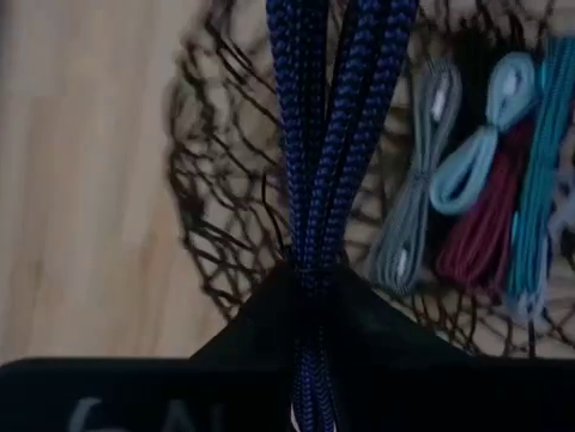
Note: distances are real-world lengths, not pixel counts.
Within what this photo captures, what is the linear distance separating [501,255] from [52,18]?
381 millimetres

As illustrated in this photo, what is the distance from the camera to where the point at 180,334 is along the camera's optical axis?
32.0cm

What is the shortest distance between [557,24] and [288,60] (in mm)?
267

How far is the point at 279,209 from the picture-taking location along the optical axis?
30.3 cm

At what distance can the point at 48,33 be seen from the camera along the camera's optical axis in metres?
0.310

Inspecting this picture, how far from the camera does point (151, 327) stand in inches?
12.63

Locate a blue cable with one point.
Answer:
(320, 156)

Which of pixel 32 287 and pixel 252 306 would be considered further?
pixel 32 287

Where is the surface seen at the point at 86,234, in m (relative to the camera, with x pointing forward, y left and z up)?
(0.318, 0.168, -0.016)

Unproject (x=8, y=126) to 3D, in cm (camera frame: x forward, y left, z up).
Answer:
(31.6, 23.3, 7.5)

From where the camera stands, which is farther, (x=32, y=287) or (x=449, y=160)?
(x=32, y=287)

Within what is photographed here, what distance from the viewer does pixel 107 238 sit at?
31.8 centimetres

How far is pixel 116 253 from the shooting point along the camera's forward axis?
31.8cm

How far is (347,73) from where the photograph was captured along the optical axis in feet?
0.281

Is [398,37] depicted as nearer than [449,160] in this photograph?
Yes

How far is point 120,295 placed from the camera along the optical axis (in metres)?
0.320

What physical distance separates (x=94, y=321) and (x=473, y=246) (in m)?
0.301

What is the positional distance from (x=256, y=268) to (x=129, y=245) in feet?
0.353
